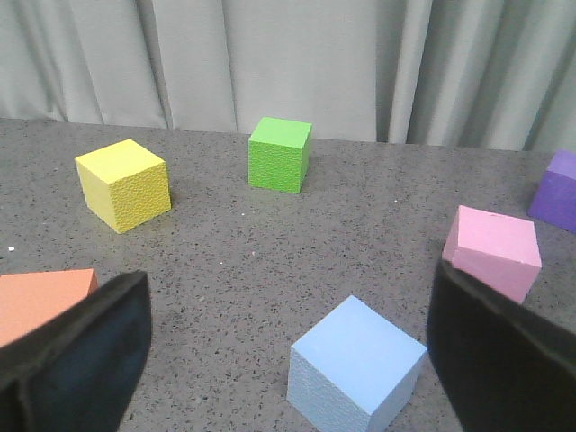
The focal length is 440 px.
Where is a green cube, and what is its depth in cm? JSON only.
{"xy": [280, 153], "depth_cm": 47.8}
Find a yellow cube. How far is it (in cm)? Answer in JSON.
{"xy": [124, 184], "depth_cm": 41.0}
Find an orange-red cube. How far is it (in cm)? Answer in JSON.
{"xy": [41, 301], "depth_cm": 28.4}
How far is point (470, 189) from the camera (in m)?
0.532
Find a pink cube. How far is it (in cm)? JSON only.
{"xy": [496, 252], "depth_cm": 35.0}
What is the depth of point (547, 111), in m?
0.632
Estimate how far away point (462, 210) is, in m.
0.395
